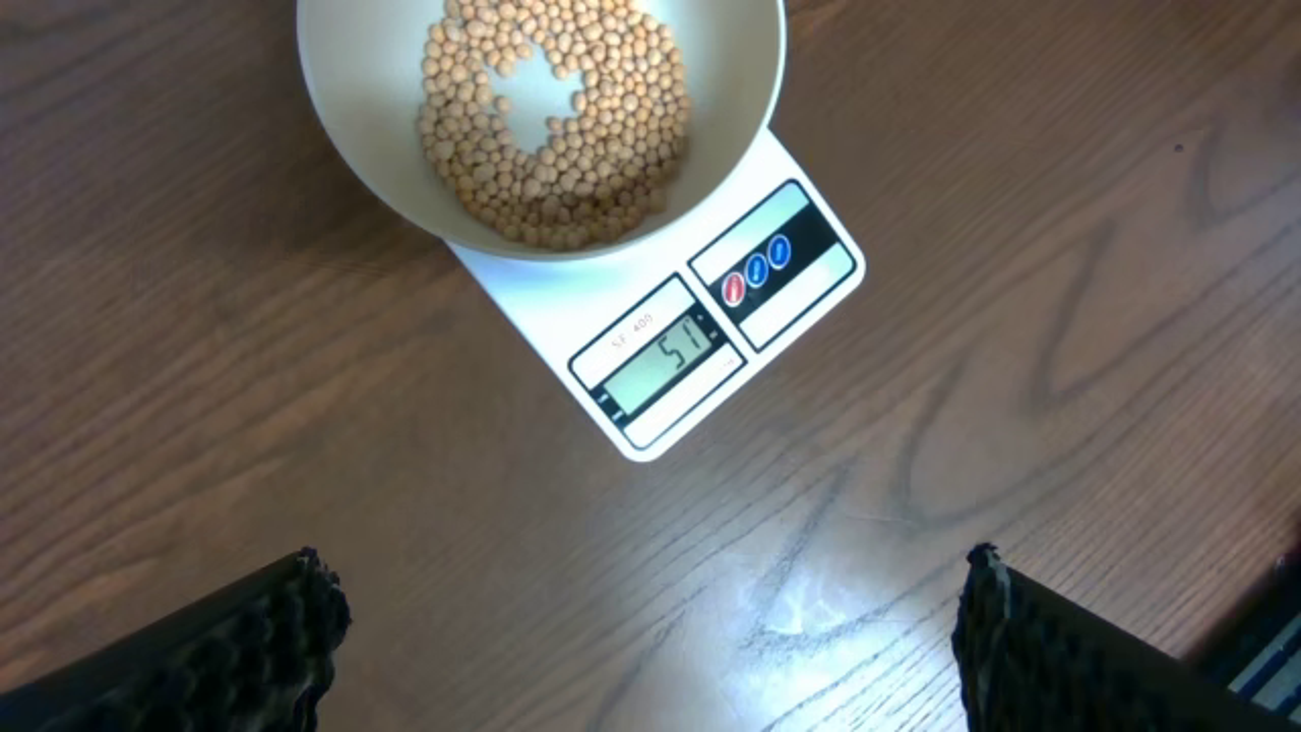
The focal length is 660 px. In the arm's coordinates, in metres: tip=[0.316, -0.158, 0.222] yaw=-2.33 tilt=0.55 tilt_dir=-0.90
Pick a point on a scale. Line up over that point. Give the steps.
Scale: at (671, 346)
Going straight down, the gripper lands at: (612, 475)
Gap right in the image ~ 0.026 m
Gap up in the image ~ 0.062 m
Image right, in the arm's axes = (cos(yaw), sin(yaw)) = (cos(-2.33), sin(-2.33)) = (-0.688, -0.725)
Image up, in the arm's axes = (-sin(yaw), cos(yaw)) = (0.725, -0.688)
Move = gap right * image right + gap up * image up = 0.026 * (-0.688, -0.725) + 0.062 * (0.725, -0.688) = (0.027, -0.062) m
Goal = tip + move = (0.316, -0.158) + (0.027, -0.062) = (0.343, -0.220) m
Length of the move = sqrt(0.027**2 + (-0.062)**2) = 0.068 m
Already lined up (within 0.02 m)? 0.068 >= 0.02, so no
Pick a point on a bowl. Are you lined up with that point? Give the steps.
Bowl: at (368, 163)
Going straight down, the gripper lands at: (612, 475)
Gap right in the image ~ -0.089 m
Gap up in the image ~ 0.114 m
Image right, in the arm's axes = (cos(yaw), sin(yaw)) = (cos(-2.33), sin(-2.33)) = (-0.688, -0.725)
Image up, in the arm's axes = (-sin(yaw), cos(yaw)) = (0.725, -0.688)
Move = gap right * image right + gap up * image up = -0.089 * (-0.688, -0.725) + 0.114 * (0.725, -0.688) = (0.144, -0.014) m
Goal = tip + move = (0.316, -0.158) + (0.144, -0.014) = (0.460, -0.172) m
Length of the move = sqrt(0.144**2 + (-0.014)**2) = 0.145 m
Lined up (within 0.02 m)? 0.145 >= 0.02, so no
